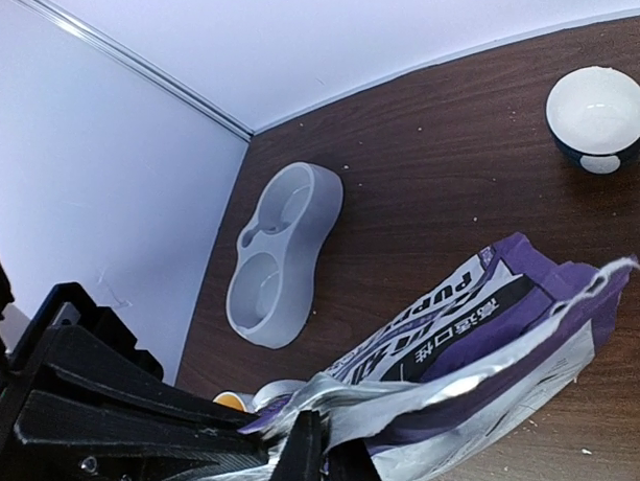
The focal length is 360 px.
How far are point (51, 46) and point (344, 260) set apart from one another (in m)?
0.780

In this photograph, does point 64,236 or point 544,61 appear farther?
point 64,236

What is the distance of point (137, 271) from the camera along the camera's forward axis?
703 mm

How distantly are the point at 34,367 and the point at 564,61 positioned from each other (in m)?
0.572

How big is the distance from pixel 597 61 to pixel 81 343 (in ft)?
1.820

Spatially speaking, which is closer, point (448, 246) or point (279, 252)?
point (448, 246)

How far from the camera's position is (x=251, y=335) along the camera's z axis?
19.48 inches

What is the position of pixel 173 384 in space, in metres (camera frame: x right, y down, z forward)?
(-0.344, 0.339, 0.741)

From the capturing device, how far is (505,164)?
373 mm

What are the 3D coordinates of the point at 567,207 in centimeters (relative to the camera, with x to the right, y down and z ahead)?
(25.6, -3.3, 30.3)

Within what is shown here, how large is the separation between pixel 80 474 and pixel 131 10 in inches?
31.08

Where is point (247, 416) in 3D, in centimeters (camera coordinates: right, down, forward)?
(-2.2, 5.3, 9.6)

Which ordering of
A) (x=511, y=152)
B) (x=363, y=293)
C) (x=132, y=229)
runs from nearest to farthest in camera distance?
(x=511, y=152) < (x=363, y=293) < (x=132, y=229)

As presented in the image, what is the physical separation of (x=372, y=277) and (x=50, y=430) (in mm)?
404

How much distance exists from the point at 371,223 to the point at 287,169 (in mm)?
186

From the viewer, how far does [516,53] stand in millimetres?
410

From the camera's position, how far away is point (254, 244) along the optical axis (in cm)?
57.0

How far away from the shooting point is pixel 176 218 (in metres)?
0.779

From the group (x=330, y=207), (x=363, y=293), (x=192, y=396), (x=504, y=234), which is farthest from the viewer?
(x=330, y=207)

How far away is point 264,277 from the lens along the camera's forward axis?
0.565 m

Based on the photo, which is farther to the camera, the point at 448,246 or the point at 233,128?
the point at 233,128

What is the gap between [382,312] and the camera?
1.376ft

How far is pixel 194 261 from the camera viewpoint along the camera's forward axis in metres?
0.804
